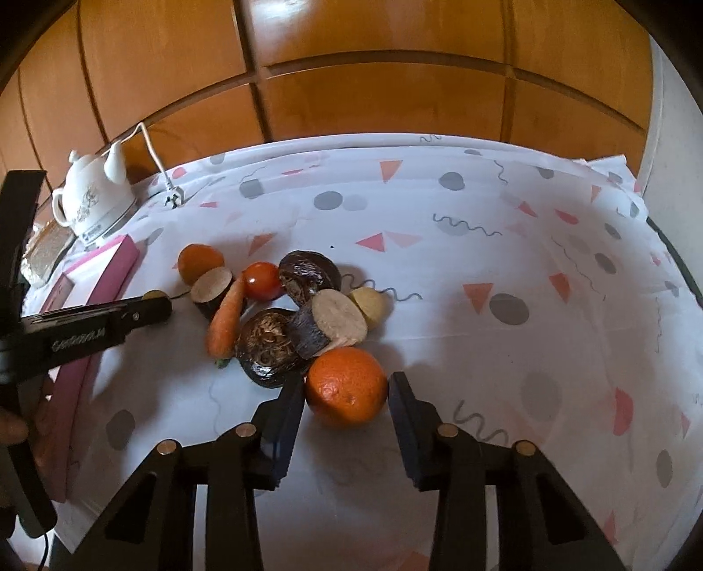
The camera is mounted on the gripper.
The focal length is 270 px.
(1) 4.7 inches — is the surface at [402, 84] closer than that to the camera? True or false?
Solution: false
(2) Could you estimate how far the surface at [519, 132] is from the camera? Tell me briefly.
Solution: 11.9 inches.
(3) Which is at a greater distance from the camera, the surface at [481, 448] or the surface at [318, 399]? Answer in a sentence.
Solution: The surface at [318, 399] is the more distant one.
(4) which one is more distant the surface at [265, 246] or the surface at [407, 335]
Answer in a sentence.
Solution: The surface at [265, 246], it's more distant.
